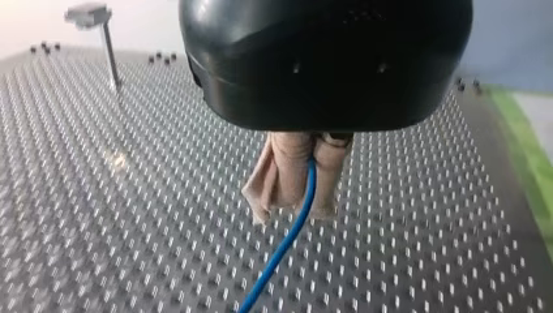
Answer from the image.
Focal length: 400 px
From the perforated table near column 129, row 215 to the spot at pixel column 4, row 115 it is 0.299 m.
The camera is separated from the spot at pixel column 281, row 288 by 0.296 m.
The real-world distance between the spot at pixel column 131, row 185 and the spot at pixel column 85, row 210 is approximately 0.050 m.
